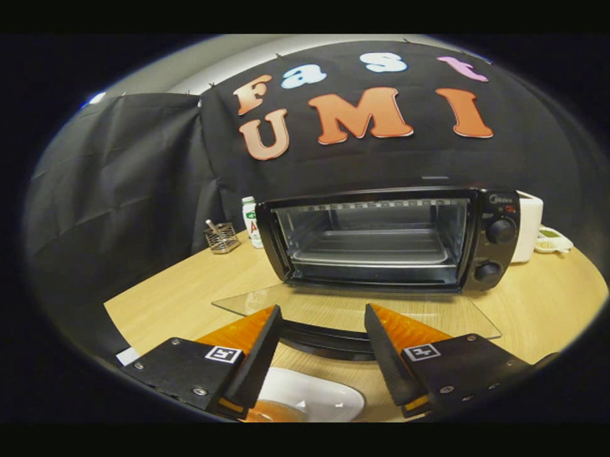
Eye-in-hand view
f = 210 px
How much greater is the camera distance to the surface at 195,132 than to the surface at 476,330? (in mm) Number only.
818
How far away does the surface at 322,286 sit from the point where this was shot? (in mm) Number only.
297
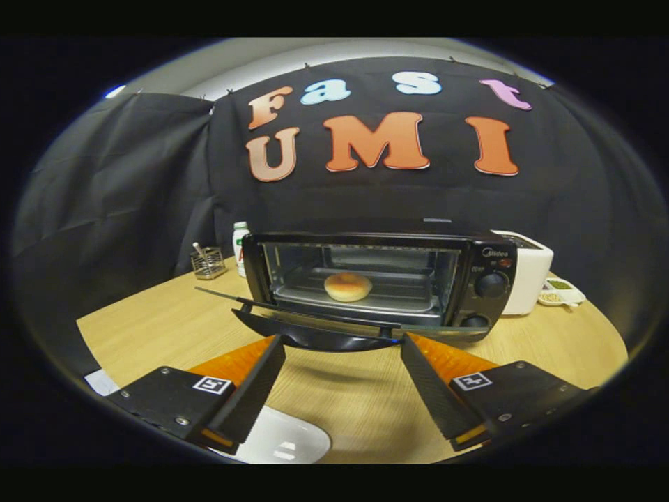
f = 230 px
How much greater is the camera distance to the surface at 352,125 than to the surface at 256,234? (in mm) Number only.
432
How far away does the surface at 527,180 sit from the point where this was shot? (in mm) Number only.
538
